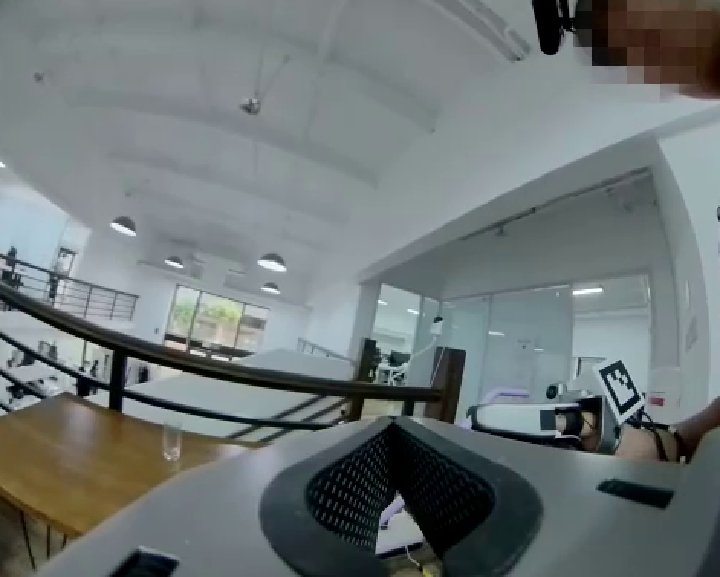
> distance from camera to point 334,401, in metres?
2.517m
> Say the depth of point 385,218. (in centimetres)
286.1cm
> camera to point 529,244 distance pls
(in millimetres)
2412mm
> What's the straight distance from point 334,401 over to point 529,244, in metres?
3.078m
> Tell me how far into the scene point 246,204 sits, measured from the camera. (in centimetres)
483.2cm
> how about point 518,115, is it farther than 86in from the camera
no
